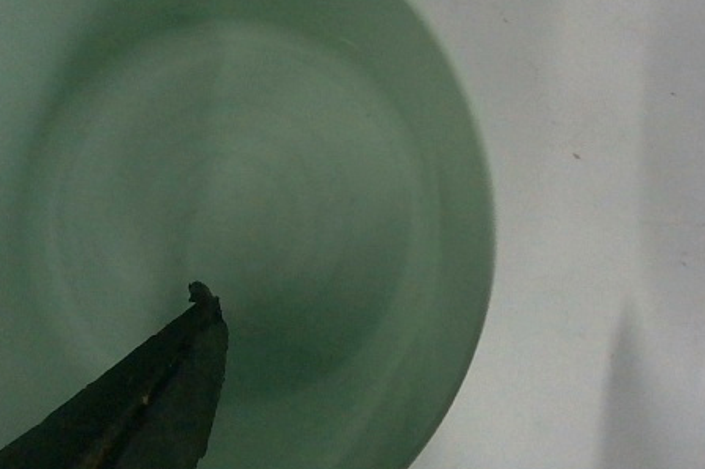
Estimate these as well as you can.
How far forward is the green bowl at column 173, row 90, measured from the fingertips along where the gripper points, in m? 0.058
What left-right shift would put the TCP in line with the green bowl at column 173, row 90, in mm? 68 left
